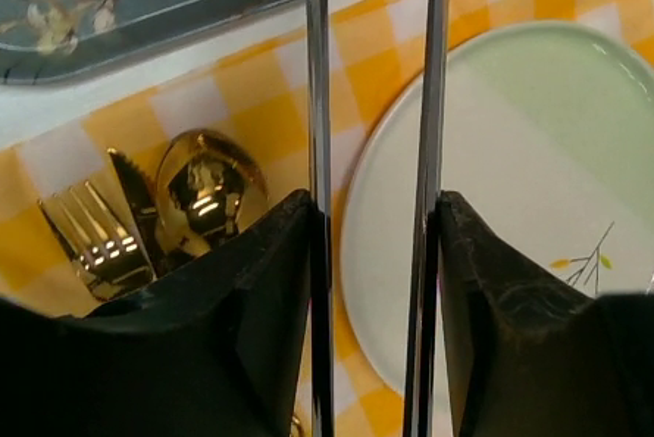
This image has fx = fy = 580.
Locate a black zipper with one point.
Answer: I don't see a black zipper.
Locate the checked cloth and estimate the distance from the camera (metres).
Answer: (x=378, y=52), 0.249 m
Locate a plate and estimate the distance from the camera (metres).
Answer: (x=525, y=177), 0.291 m
